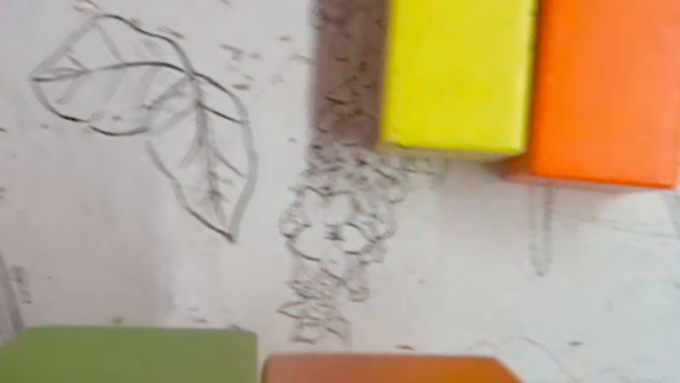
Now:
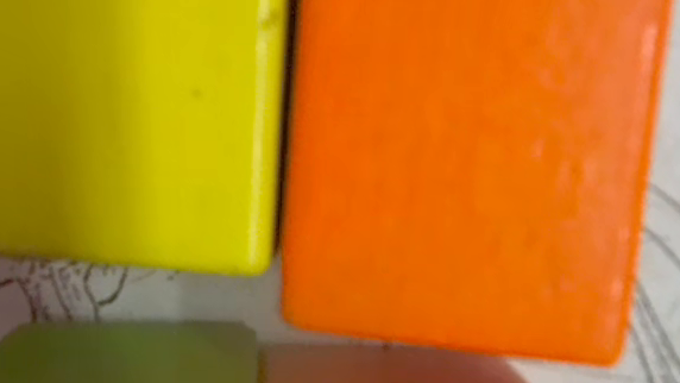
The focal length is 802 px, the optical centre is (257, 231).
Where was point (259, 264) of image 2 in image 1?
[520, 148]
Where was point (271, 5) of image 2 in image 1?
[527, 39]
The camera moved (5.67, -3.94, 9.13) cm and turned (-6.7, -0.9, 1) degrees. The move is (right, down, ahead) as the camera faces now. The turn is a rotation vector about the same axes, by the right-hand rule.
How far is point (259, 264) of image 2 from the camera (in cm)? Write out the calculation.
In image 1: (520, 148)
Lens distortion: small
Corrected for the turn = (520, 148) rotated by (6.7, 0.9, -1) degrees = (537, 46)
Disparity in x = 537 - 259 = 278 px
Pixels from centre = 537 - 257 = 280 px
Depth = (focal length * move right - pixels from centre * move ahead) / disparity = (802 * 5.67 - 280 * 9.13) / 278 = (4547.34 - 2556.4) / 278 = 1990.94 / 278 = 7.2 cm
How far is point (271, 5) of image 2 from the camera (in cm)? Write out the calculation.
In image 1: (527, 39)
Lens distortion: small, but non-square pixels can throw off triangulation
Depth by eye ~ 6.8 cm
